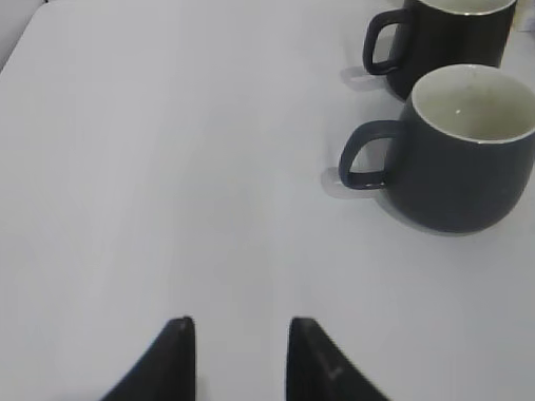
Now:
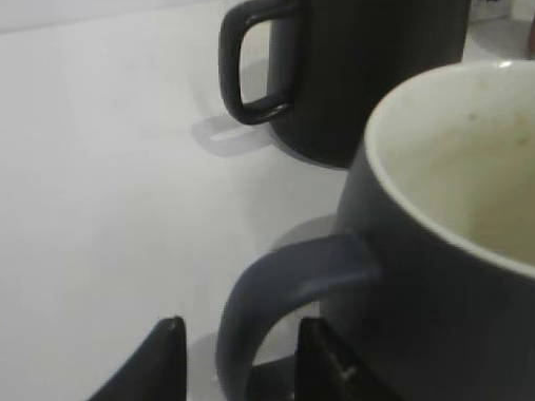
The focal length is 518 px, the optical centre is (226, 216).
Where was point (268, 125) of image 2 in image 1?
[385, 76]
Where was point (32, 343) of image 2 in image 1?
[257, 155]
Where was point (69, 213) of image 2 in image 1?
[273, 106]
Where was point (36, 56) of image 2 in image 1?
[253, 12]
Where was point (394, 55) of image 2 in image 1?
[455, 51]
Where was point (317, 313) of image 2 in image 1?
[384, 165]
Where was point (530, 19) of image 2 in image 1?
out of view
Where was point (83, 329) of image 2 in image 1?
[279, 154]
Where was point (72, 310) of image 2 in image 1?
[274, 146]
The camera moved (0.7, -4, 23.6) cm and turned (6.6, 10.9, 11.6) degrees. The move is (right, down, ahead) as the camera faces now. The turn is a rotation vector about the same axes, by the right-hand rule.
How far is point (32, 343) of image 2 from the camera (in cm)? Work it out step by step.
Same point in image 1: (257, 155)
Lens distortion: small
Without the rotation = (257, 155) rotated by (-6.6, -10.9, -11.6) degrees = (152, 219)
Shift in y = 219 - 343 = -124 px
Pixels from centre = 219 - 216 = 3 px
Depth = (focal length * move down - pixels from centre * move ahead) / shift = (518 * (-4) - 3 * 23.6) / (-124) = (-2072 - 70.8) / (-124) = -2142.8 / (-124) = 17.3 cm
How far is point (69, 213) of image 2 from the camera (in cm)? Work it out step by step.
Same point in image 1: (273, 106)
Lens distortion: small
Without the rotation = (273, 106) rotated by (-6.6, -10.9, -11.6) degrees = (158, 169)
Shift in x = 158 - 69 = 89 px
Pixels from centre = 158 - 226 = -68 px
Depth = (focal length * move right - pixels from centre * move ahead) / shift = (518 * 0.7 - (-68) * 23.6) / 89 = (362.6 - (-1604.8)) / 89 = 1967.4 / 89 = 22.1 cm
